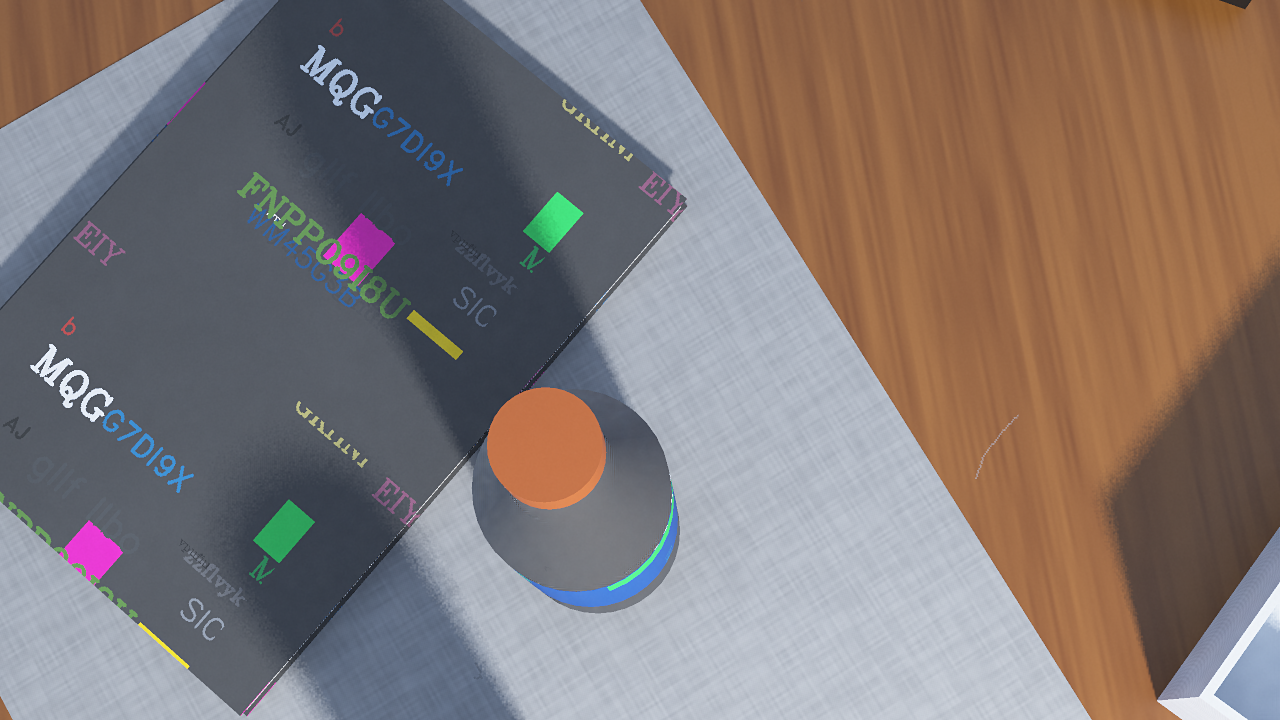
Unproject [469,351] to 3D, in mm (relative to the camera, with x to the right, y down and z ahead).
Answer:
(-62, -3, 778)

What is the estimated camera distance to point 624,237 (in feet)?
2.568

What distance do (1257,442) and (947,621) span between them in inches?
5.16

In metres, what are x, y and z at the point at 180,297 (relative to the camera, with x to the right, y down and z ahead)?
(-0.170, -0.023, 0.786)

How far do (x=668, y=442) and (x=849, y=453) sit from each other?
0.218 feet

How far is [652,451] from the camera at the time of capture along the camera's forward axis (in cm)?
63.1

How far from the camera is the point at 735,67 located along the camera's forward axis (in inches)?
31.70

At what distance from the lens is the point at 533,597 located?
2.534 ft

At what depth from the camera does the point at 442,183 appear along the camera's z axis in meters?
0.789

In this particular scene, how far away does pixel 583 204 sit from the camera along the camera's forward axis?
0.786 meters

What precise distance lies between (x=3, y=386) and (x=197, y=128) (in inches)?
4.70

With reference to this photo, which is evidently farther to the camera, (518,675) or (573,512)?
(518,675)

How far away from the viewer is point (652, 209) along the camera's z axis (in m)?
0.784

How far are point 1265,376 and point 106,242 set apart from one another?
431 millimetres

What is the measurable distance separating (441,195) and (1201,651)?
1.046ft

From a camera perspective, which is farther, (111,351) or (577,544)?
(111,351)

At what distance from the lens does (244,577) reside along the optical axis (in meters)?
0.766

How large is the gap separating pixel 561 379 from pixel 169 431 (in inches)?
5.70

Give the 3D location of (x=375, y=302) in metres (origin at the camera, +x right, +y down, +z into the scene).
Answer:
(-0.098, -0.021, 0.782)

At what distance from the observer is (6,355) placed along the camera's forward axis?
78.4 cm
